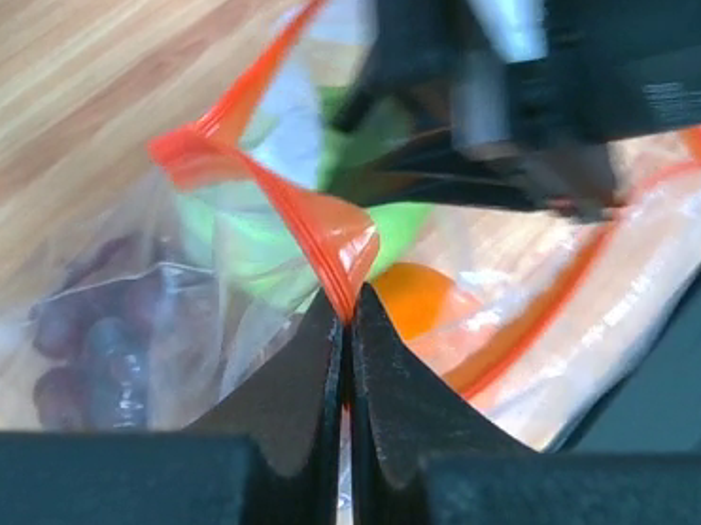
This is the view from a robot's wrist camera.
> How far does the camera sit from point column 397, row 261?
35.6 centimetres.
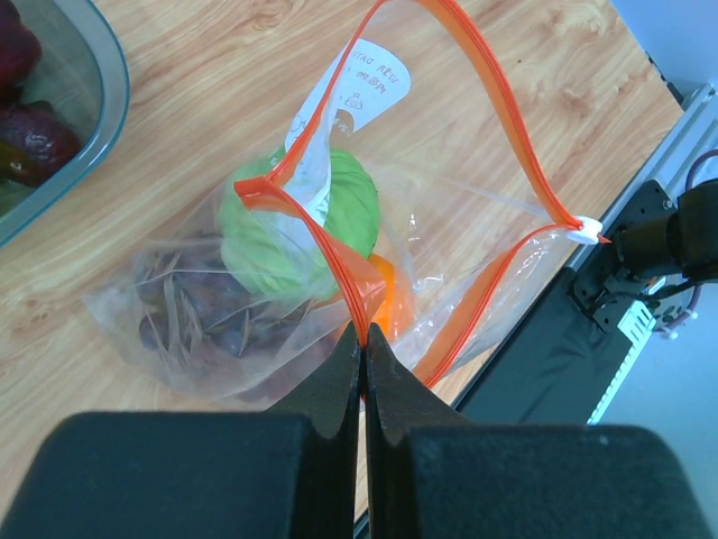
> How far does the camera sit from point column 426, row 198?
41.0 centimetres.
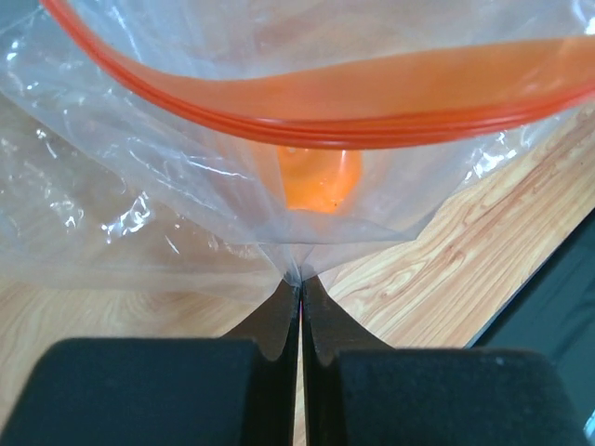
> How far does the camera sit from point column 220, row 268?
21.8 centimetres.
